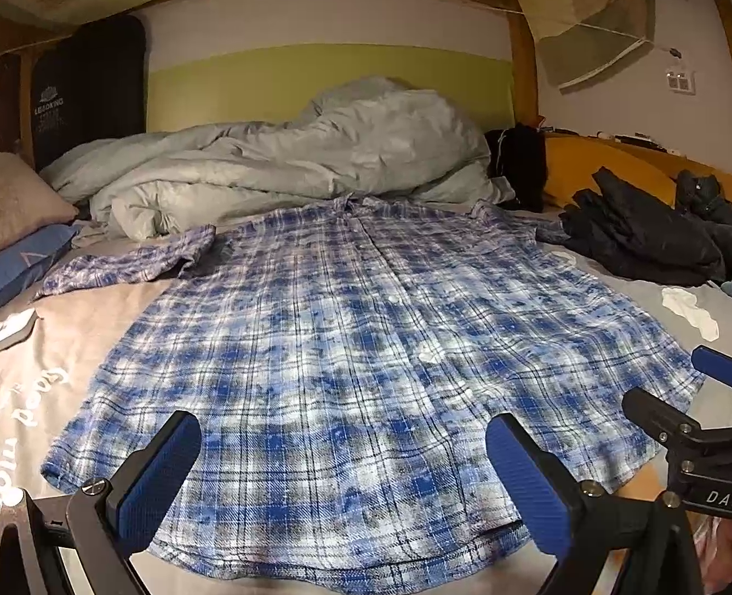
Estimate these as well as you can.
Can you tell if point <612, 192> is closer to the camera than point <374, 566>? Answer yes or no.
Answer:
No
How much distance separates the camera from point <146, 372> in cm?
Answer:
Approx. 25.4 centimetres
Checking: how far is point <338, 254> from point <500, 80> in cm?
Answer:
Approx. 120.6 centimetres
How far does the camera sit from point <338, 254> in cm?
Answer:
Approx. 52.1 centimetres
What distance separates point <419, 316> from the camera in cm?
Answer:
Approx. 33.9 centimetres
Is point <500, 80> or point <533, 251> the nearer one?
Answer:
Point <533, 251>
